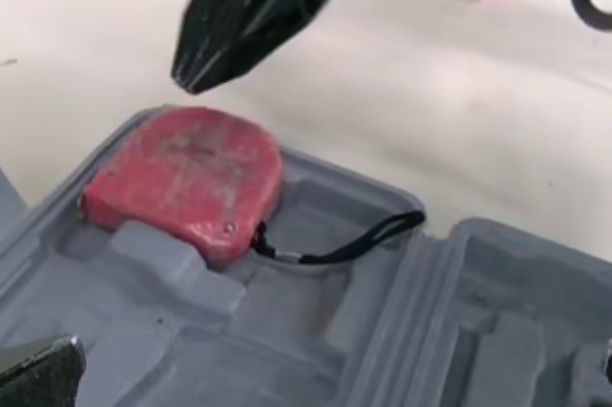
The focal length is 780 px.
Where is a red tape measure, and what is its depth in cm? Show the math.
Location: (183, 181)
Edge pixels: (114, 152), (274, 207)
Apparent span = √((274 - 114)² + (207 - 152)²) = 169 px
Real span ≈ 6.1 cm
Distance from the camera = focal length · real span / apparent span = 780 · 6.1 / 169 = 28.2 cm
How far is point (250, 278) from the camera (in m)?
0.262
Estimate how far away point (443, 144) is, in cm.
35.8
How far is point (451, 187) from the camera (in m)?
0.334
